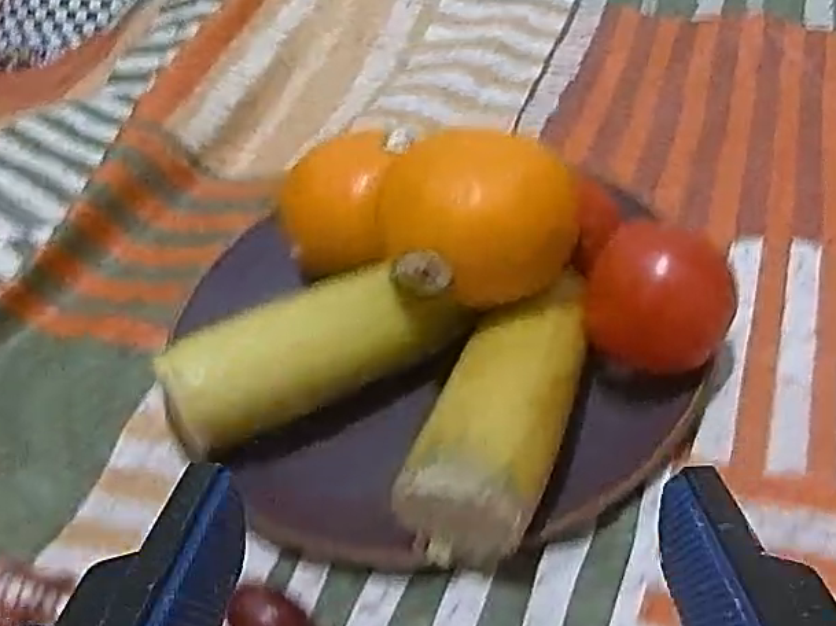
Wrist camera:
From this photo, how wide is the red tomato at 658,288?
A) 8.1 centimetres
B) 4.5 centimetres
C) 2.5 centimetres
B
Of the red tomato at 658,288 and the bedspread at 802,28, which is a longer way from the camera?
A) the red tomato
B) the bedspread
B
